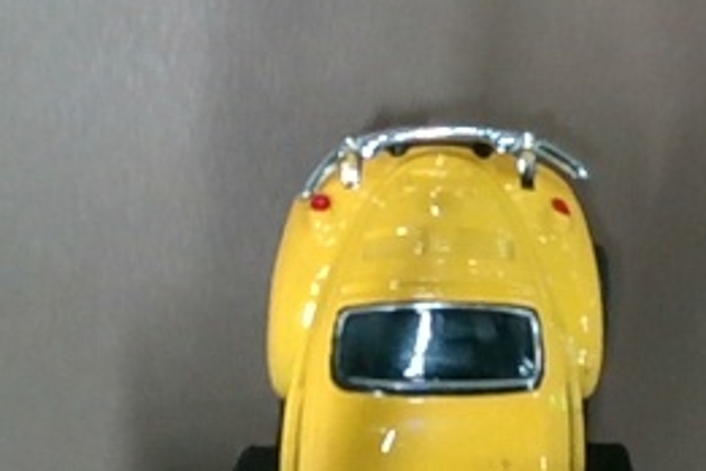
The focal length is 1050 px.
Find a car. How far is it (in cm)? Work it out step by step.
Location: (428, 366)
Edge pixels: (282, 434), (582, 434)
Span in the image = 582 − 282 = 300 px
Actual span ≈ 3.7 cm
Depth = focal length × actual span ÷ span in the image = 1050 × 3.7 ÷ 300 = 12.9 cm
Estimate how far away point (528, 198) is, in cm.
14.1
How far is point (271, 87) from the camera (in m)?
0.15
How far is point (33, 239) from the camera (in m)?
0.15
